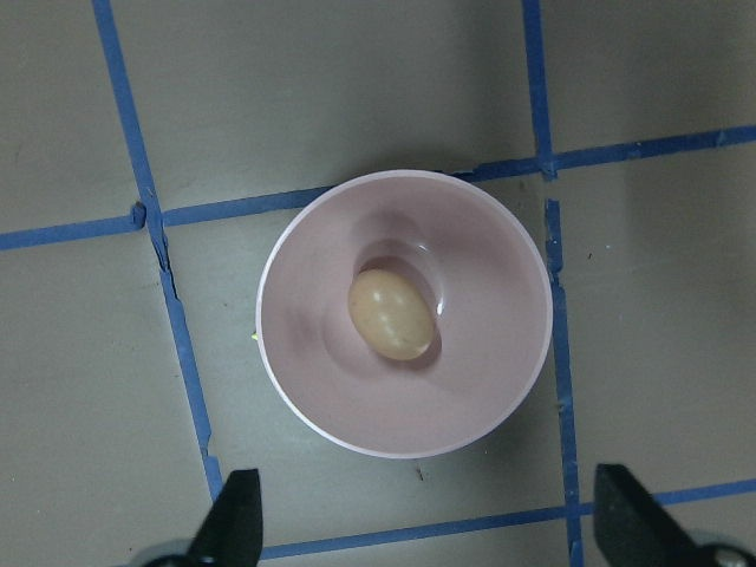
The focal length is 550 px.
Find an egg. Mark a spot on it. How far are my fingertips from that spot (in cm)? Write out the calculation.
Where the fingertips would meet: pixel (423, 482), depth: about 16.0 cm
Egg: pixel (390, 313), depth: about 30.7 cm
Forward = object depth - fingertip depth = 30.7 - 16.0 = 14.7 cm
Right of the fingertips: about -0.7 cm
Down from the fingertips: about -4.2 cm
Straight-line distance = sqrt(forward^2 + right^2 + down^2) = sqrt(14.7^2 + (-0.7)^2 + (-4.2)^2) = 15.3 cm
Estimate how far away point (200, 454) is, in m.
0.365
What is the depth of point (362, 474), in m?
0.371
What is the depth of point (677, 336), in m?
0.353
